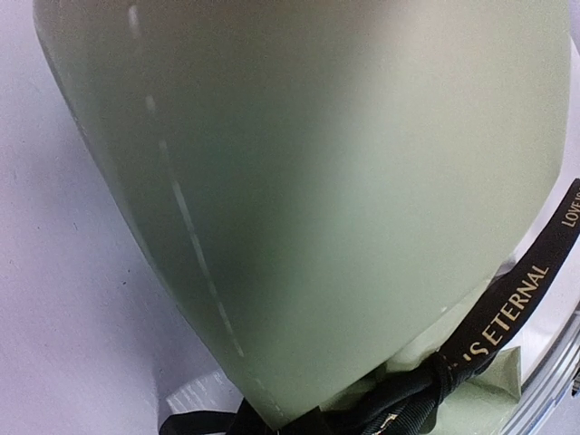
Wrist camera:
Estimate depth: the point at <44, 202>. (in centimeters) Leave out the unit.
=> 11.4
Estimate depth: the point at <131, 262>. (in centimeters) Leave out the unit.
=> 12.6
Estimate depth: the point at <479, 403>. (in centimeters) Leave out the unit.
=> 11.6
